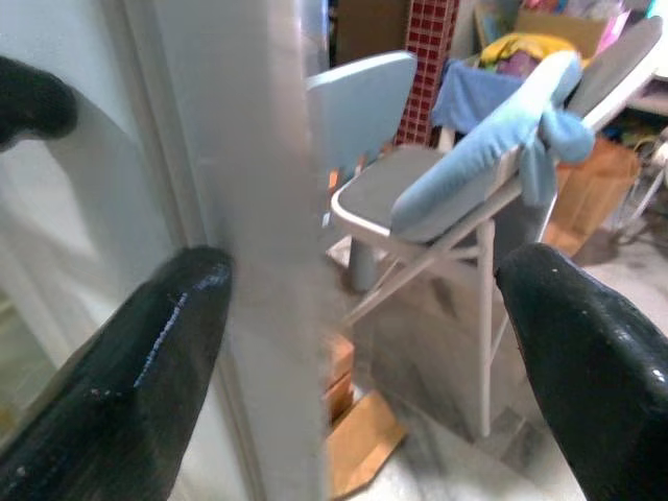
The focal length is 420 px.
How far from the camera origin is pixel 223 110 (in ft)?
0.292

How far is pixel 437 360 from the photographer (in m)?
1.007

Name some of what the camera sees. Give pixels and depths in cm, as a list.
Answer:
- grey folding chair [439, 198]: 60.5 cm
- light blue cloth [502, 145]: 53.7 cm

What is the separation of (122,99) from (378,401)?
2.793ft

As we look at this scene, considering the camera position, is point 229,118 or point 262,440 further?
point 262,440

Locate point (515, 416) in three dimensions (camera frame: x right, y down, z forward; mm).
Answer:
(386, 368, 904)

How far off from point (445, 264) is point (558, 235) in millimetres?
701

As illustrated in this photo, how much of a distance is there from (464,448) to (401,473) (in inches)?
5.63

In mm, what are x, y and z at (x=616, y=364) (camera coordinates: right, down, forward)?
(42, 18, 63)

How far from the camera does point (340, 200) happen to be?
0.830m

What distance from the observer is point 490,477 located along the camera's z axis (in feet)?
2.670

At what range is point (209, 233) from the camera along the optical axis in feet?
0.334

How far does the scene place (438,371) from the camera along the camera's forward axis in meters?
0.985

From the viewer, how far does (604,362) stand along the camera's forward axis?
0.215ft

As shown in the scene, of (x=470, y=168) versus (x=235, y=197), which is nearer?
(x=235, y=197)

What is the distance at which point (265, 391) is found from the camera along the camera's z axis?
0.486 feet

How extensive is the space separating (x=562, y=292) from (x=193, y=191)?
8.2 centimetres

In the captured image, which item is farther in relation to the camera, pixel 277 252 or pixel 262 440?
pixel 262 440
